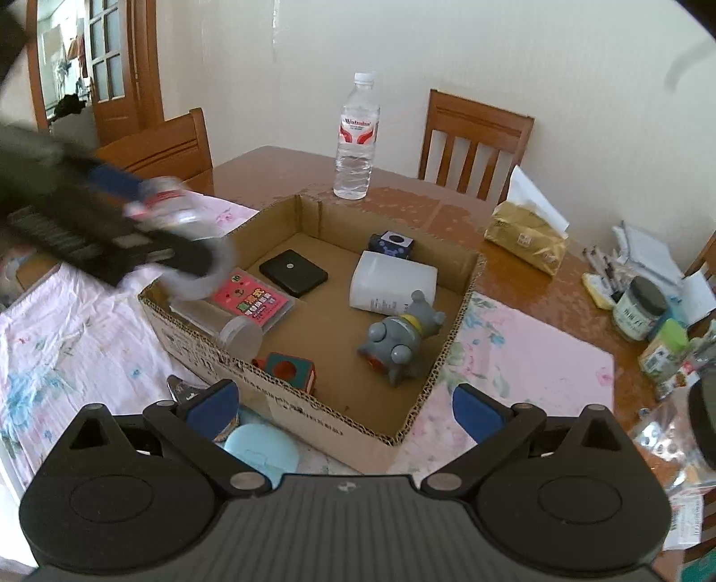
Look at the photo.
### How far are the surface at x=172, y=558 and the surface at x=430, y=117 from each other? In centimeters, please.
roughly 126.9 centimeters

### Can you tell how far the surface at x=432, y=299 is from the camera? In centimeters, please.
roughly 30.9 centimeters

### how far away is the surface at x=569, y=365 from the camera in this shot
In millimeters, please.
roughly 320 millimeters

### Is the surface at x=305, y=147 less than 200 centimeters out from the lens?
yes

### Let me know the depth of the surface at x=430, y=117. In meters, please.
roughly 1.029 meters

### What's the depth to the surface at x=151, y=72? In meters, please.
roughly 1.335 meters

